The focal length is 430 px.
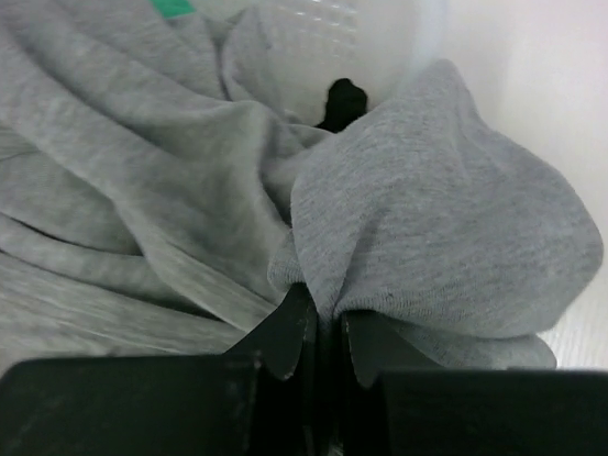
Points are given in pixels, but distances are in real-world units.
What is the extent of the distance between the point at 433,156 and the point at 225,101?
0.087m

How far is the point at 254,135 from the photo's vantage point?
166 mm

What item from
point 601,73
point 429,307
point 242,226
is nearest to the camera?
point 429,307

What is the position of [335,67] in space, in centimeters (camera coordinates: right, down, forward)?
(2.1, -10.3, 27.5)

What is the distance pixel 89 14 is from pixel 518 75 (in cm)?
25.8

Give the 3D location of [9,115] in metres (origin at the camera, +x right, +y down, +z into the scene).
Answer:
(-0.095, -0.036, 0.142)

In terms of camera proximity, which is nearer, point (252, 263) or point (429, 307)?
point (429, 307)

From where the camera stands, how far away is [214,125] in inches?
6.50

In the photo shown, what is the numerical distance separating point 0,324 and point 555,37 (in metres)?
0.345

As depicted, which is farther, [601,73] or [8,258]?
[601,73]

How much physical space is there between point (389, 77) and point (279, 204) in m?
0.119

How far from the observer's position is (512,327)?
0.115 metres

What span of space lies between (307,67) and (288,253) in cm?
20.0

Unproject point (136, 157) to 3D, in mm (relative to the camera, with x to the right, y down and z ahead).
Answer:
(-58, -24, 152)

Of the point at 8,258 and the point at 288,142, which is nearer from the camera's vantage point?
the point at 8,258

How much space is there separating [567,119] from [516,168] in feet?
0.619

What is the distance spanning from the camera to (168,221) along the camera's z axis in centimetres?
15.2

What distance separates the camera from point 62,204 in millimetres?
152

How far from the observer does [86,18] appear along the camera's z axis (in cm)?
17.7

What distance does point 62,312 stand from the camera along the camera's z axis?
0.482ft

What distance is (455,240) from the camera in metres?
0.117

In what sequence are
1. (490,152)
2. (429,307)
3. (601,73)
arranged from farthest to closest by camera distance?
1. (601,73)
2. (490,152)
3. (429,307)

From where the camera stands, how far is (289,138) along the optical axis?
17.8 centimetres
